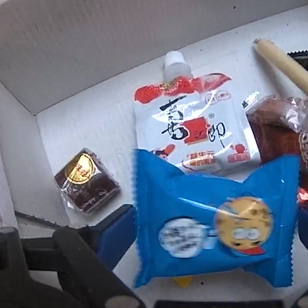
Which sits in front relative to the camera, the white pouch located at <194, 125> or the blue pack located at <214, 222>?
the blue pack
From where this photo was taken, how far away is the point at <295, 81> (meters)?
roughly 0.196 m
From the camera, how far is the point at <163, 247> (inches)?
roughly 5.6 in
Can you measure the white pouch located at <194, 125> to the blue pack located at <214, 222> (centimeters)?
roughly 7.9 cm
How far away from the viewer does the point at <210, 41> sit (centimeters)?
roughly 25.3 cm
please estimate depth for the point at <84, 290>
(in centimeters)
roughly 7.1 cm
